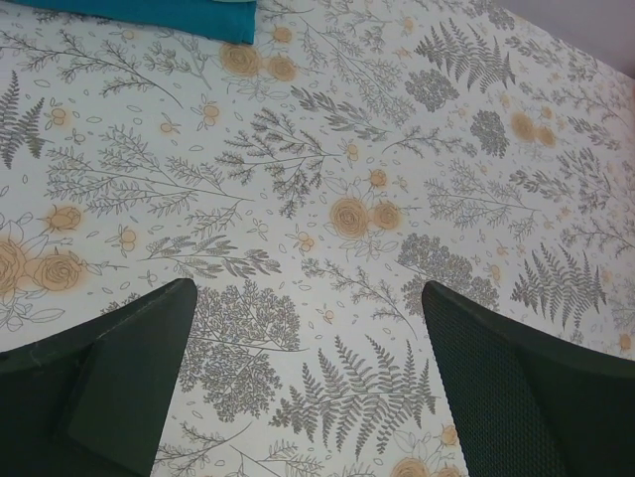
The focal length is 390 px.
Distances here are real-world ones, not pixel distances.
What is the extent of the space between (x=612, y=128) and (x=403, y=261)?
1.422ft

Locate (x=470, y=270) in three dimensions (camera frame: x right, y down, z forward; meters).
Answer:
(0.168, 0.030, 0.405)

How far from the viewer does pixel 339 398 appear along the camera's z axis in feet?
1.066

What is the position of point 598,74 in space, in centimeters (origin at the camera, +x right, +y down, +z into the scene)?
(43.4, -25.2, 57.6)

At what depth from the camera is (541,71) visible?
1.729 ft

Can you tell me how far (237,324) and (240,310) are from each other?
0.036ft

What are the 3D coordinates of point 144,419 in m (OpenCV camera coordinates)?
(-0.045, 0.049, 0.106)

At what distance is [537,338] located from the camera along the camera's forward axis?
0.294 feet

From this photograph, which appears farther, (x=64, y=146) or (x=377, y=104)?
(x=377, y=104)

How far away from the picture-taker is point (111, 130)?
307mm

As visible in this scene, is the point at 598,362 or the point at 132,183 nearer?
the point at 598,362

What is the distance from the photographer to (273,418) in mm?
302

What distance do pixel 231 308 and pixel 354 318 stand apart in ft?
0.359

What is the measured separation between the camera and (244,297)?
0.315m

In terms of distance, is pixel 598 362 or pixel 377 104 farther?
pixel 377 104

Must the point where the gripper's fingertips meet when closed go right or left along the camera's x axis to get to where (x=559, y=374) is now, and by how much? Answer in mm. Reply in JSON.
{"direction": "right", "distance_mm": 45}

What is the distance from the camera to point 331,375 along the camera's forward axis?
1.072 feet

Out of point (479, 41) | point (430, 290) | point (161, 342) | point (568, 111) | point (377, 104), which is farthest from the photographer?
point (568, 111)

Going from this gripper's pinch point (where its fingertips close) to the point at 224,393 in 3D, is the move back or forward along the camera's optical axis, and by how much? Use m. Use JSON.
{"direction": "forward", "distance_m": 0.145}

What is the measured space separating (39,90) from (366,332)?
0.328 m

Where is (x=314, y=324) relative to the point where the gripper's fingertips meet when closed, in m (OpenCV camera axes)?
(0.005, 0.052, 0.182)

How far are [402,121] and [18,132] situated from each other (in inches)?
13.58

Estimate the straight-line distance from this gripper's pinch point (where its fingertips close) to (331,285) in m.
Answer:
0.198

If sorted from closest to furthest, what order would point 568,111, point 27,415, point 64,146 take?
point 27,415 < point 64,146 < point 568,111

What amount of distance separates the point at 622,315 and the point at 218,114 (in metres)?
0.527

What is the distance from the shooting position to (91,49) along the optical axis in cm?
31.6

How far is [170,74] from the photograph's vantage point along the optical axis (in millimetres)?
335
